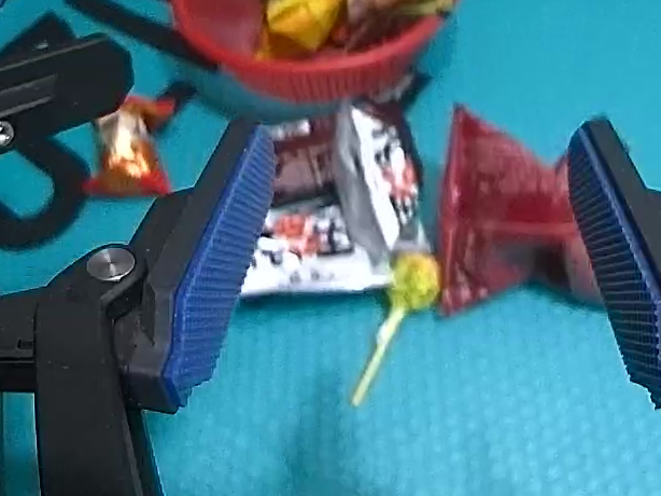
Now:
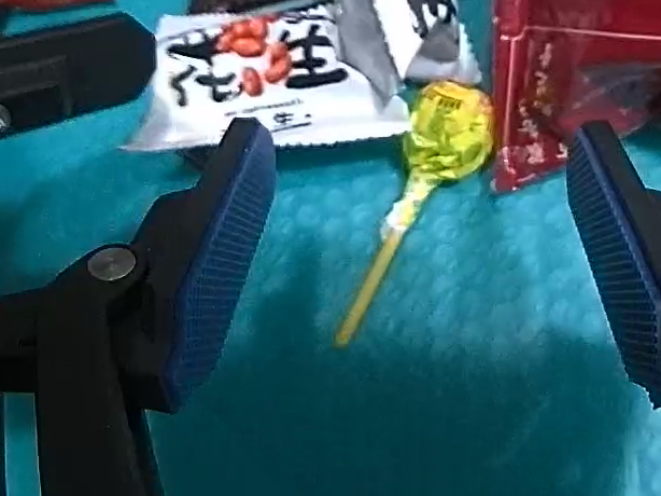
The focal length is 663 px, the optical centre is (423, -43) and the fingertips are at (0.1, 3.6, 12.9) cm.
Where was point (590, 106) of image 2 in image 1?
[498, 266]
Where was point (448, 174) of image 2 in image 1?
[414, 305]
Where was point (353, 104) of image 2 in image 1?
[358, 267]
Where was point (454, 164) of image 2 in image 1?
[418, 300]
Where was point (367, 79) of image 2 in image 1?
[367, 252]
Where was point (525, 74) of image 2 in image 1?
[458, 249]
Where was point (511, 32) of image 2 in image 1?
[450, 226]
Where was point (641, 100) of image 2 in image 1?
[529, 263]
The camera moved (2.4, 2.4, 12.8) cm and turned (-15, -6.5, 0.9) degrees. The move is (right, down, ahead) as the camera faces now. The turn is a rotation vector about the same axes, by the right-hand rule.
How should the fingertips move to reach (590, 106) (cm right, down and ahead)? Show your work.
Same point in image 1: (498, 266)
Lens distortion: too large to triangulate
Depth ≈ 16.1 cm
Right of the camera ≈ 4.2 cm
Down from the camera ≈ 3.7 cm
Offset = (right, down, depth) - fingertips = (4.2, 3.7, 16.1) - (0.1, 3.6, 12.9) = (4.1, 0.1, 3.2) cm
Between the fingers? no
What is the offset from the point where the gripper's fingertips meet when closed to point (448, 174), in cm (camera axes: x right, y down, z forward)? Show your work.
Same point in image 1: (414, 305)
Lens distortion: too large to triangulate
Depth ≈ 16.6 cm
Right of the camera ≈ 0.7 cm
Down from the camera ≈ 5.6 cm
Offset = (right, down, depth) - fingertips = (0.7, 5.6, 16.6) - (0.1, 3.6, 12.9) = (0.6, 2.0, 3.7) cm
Between the fingers? no
